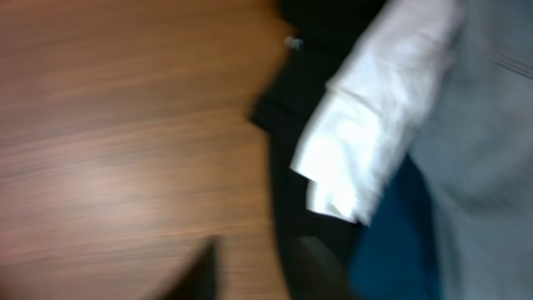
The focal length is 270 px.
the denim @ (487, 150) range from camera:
26.5 cm
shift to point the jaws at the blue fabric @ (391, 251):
12.9 cm right and 13.6 cm down
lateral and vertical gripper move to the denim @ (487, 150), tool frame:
22.0 cm right and 4.0 cm down
